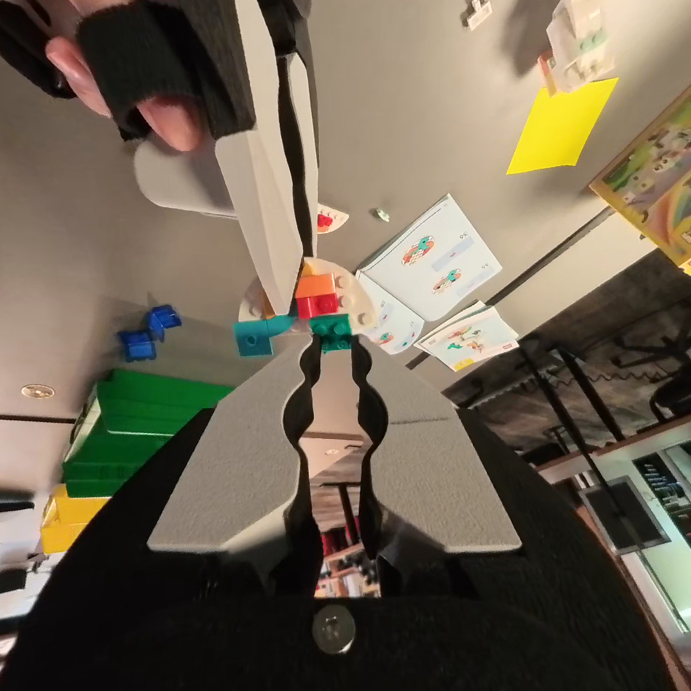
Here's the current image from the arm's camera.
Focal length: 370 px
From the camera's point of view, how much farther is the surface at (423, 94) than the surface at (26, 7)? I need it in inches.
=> It's 7.0 inches deeper.
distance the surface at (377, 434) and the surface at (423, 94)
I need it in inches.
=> Best guess: 12.7 inches.
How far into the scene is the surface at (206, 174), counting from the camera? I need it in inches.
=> The depth is 5.4 inches.
